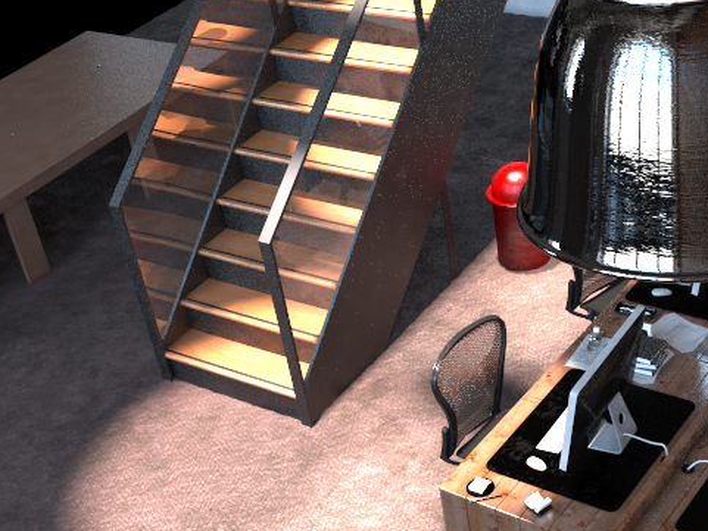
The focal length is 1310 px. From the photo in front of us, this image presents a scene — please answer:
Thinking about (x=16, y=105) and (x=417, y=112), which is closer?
(x=417, y=112)

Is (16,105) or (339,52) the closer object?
(339,52)

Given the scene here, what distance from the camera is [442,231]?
30.6 ft

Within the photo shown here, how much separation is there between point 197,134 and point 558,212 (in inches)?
258

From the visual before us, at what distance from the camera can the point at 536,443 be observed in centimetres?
609

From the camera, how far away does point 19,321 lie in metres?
9.19

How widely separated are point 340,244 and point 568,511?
97.4 inches

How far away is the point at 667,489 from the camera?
225 inches

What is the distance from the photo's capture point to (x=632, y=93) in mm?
1571

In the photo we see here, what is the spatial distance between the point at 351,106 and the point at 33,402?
112 inches

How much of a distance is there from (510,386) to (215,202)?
2217 millimetres

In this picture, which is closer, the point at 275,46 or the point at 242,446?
the point at 242,446

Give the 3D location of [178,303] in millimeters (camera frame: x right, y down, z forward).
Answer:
(-1100, 244, 8243)

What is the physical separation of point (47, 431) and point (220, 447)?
1175 mm

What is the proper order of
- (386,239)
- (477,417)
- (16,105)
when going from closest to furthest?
(477,417), (386,239), (16,105)

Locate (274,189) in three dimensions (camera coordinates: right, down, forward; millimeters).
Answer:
(-502, -481, 8338)

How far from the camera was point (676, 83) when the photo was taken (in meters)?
1.55

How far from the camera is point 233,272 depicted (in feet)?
27.1

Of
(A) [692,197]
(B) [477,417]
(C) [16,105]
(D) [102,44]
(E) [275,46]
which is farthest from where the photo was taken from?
(D) [102,44]

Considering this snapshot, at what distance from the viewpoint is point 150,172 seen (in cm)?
784

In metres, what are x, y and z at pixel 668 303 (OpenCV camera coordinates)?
(1.67, 0.20, 6.87)

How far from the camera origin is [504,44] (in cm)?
1188

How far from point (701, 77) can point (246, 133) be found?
7.03 m
